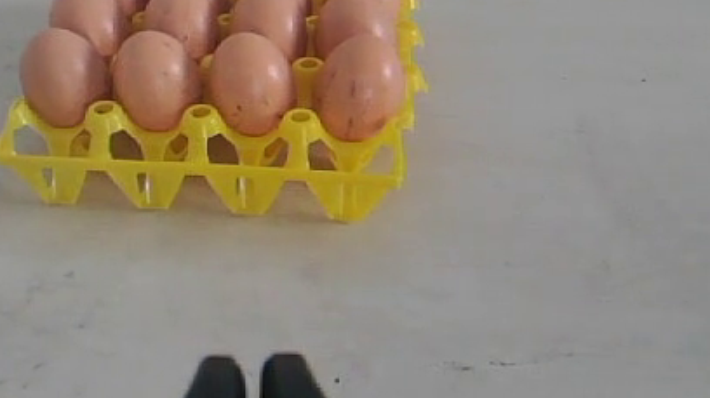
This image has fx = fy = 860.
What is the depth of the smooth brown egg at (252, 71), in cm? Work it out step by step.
Physical size ≈ 5.0 cm
Endpoints: (252, 33), (252, 134)
Size in pixels = 134 - 33 = 101 px
Distance from the camera = focal length · physical size / size in pixels = 860 · 5.0 / 101 = 42.6 cm
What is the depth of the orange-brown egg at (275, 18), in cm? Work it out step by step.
Physical size ≈ 3.9 cm
Endpoints: (239, 0), (304, 33)
Size in pixels = √((304 - 239)² + (33 - 0)²) = 73 px
Distance from the camera = focal length · physical size / size in pixels = 860 · 3.9 / 73 = 45.9 cm
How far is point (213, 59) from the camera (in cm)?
43.0
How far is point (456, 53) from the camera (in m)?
0.55
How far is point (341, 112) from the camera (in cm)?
42.0
